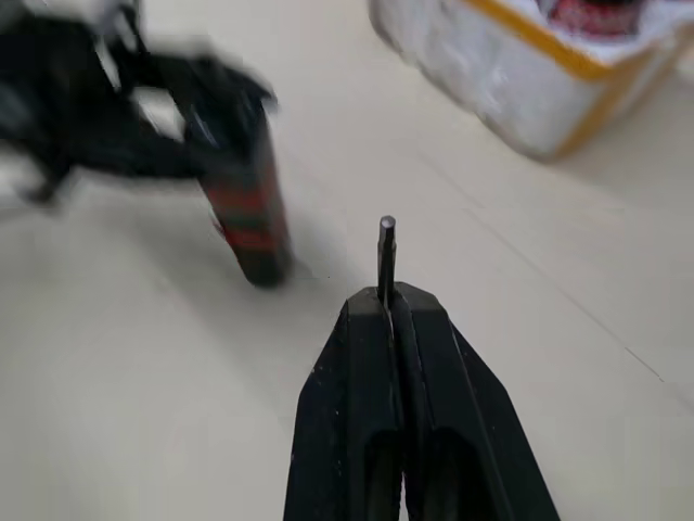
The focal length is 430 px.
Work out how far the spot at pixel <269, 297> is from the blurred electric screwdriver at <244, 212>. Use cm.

I get 10.1 cm.

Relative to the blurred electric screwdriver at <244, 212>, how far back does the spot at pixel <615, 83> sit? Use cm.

The spot at pixel <615, 83> is farther by 9.4 cm.

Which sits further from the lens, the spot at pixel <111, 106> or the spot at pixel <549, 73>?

The spot at pixel <549, 73>.

